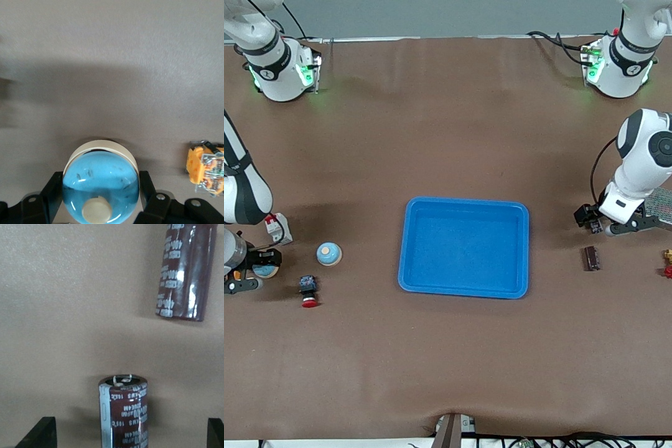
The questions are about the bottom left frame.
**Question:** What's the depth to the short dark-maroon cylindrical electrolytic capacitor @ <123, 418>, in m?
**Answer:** Looks like 0.150m.

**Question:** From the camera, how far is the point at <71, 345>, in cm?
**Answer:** Close to 17.6cm.

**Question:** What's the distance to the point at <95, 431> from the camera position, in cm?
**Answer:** Approximately 18.2cm.

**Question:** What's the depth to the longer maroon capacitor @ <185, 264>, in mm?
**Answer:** Close to 137mm.

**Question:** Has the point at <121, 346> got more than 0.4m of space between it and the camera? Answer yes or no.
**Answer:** No

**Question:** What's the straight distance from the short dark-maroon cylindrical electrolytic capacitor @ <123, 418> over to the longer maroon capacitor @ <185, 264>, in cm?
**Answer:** roughly 9.5cm

